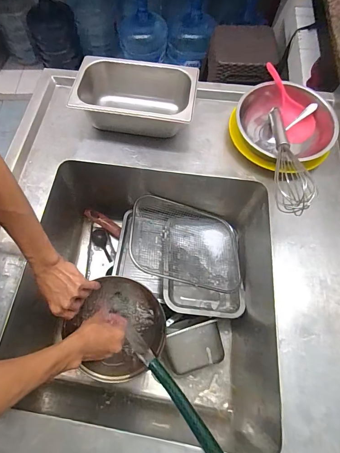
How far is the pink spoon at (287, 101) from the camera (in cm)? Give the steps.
Edges: (270, 62), (294, 143)
Actual size parallel to the image plane ≈ 19.0 cm
Size in the image = sqrt((294 - 270)^2 + (143 - 62)^2) = 84 px
Focal length ≈ 290 px
Depth = focal length * actual size / size in the image = 290 * 19.0 / 84 = 65.6 cm
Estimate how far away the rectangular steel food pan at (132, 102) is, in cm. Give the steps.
Edges: (70, 89), (194, 106)
Actual size parallel to the image plane ≈ 28.4 cm
Size in the image = sqrt((194 - 70)^2 + (106 - 89)^2) = 125 px
Depth = focal length * actual size / size in the image = 290 * 28.4 / 125 = 65.9 cm
